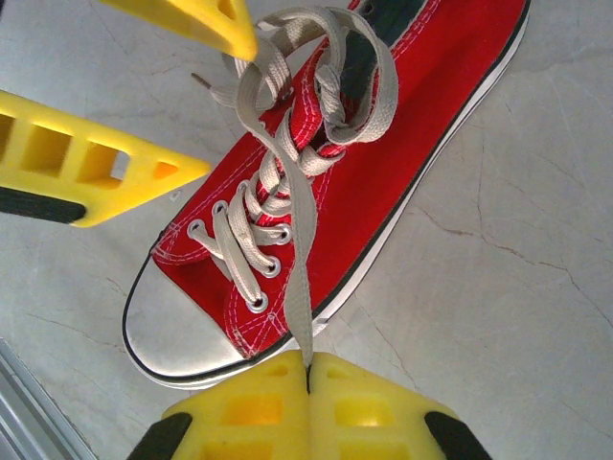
(1) Estimate how far from the lens the rubber toe cap @ (172, 326) is. No need to be exact. Answer in a sentence.
Solution: It's about 172 millimetres away.
(2) Is the point at (196, 120) less than 500 millimetres from the camera?
Solution: yes
(3) I need to know: is the point at (394, 80) over 70 millimetres from the camera?
Solution: yes
(4) How far from the camera would you say the point at (201, 145) is? No need to be exact. Answer in a sentence.
Solution: I'd estimate 224 millimetres.
(5) At what distance from the camera does the point at (190, 63) appear? No need to be exact. Answer in a sentence.
Solution: The point at (190, 63) sits about 230 millimetres away.
(6) If I drew a straight line from the rubber toe cap @ (172, 326) to the point at (190, 63), how long would it be? No need to be exact. Tell me briefly.
Solution: Somewhere around 158 millimetres.
